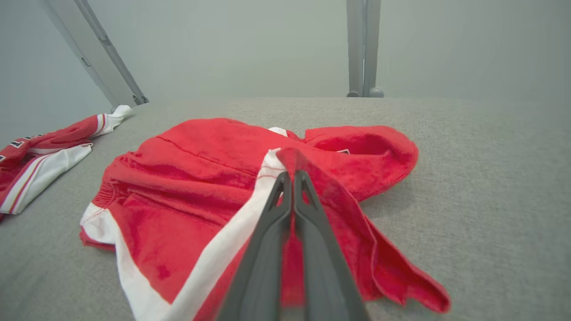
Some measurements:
true distance the point at (86, 258) to the red shorts seen at (201, 187)	149 millimeters
depth at the red shorts seen at (201, 187)	171 millimeters
the point at (123, 145) to the point at (51, 290) straight line	232 millimeters
the point at (257, 51) z-depth	664 millimeters
